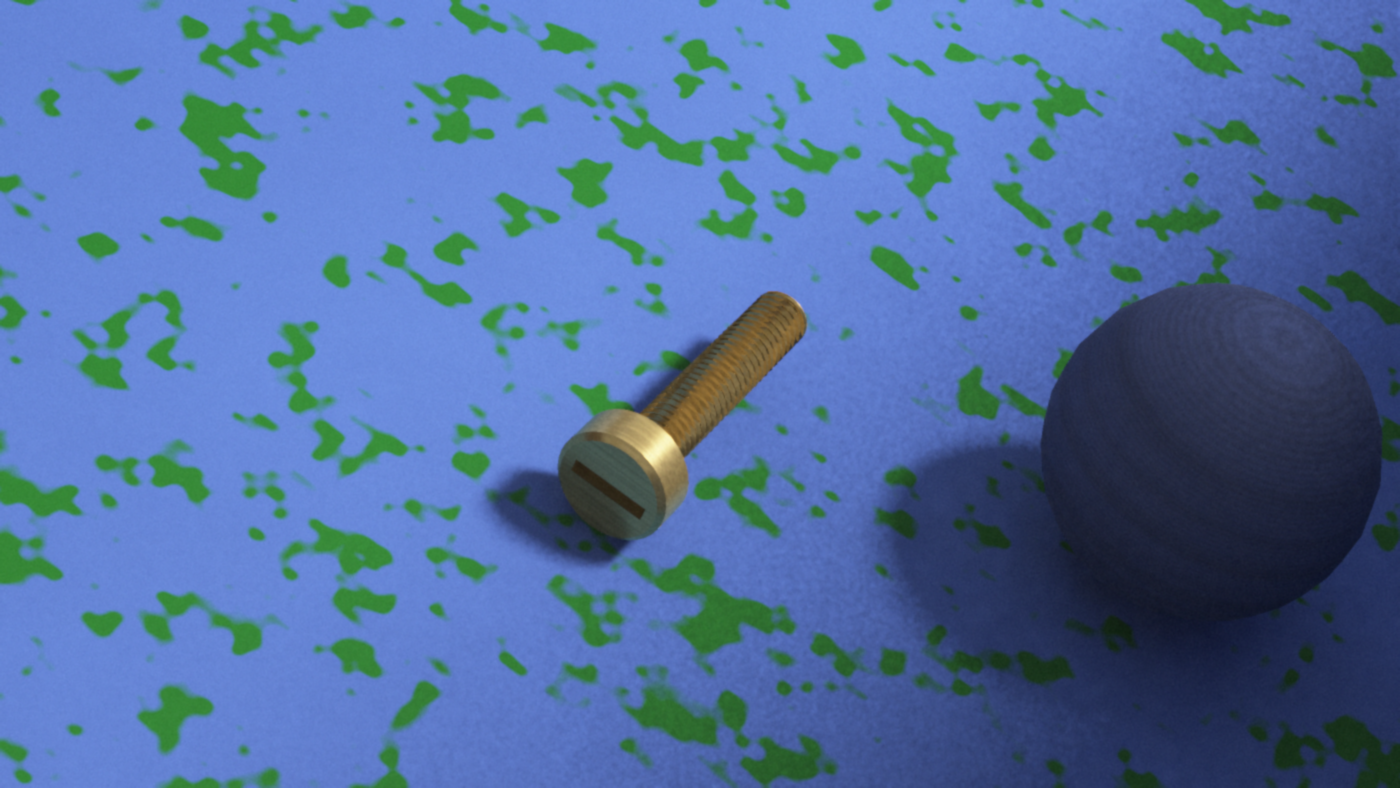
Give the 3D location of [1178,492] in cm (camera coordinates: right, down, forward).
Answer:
(5.8, 1.2, 39.5)

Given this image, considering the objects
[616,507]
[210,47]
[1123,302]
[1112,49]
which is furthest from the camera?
[1112,49]

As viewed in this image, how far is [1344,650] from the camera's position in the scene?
0.431m

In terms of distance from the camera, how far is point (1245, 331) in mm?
400

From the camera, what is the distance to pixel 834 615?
40.3 cm

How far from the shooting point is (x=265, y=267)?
40.9 cm

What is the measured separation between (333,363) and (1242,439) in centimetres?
11.1

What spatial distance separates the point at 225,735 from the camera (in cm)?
35.8

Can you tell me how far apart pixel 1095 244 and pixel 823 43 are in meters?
0.050

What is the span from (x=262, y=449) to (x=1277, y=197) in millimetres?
179

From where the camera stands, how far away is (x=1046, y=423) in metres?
0.413

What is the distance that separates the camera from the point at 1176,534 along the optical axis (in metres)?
0.397

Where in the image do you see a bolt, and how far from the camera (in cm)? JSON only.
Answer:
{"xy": [650, 448], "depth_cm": 39.0}

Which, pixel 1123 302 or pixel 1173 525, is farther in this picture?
pixel 1123 302

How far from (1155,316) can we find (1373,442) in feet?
0.102

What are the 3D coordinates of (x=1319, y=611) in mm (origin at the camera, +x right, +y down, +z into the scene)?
(82, 29, 435)

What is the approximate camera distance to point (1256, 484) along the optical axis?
1.292 feet

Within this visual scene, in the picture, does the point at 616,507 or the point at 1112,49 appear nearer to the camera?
the point at 616,507
